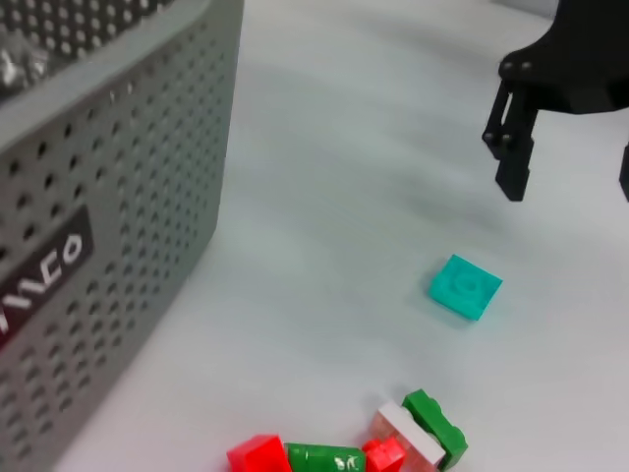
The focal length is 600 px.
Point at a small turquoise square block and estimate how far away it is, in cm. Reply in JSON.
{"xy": [462, 287], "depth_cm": 32.9}
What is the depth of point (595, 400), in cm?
30.1
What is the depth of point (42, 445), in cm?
20.4
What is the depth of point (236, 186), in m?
0.382
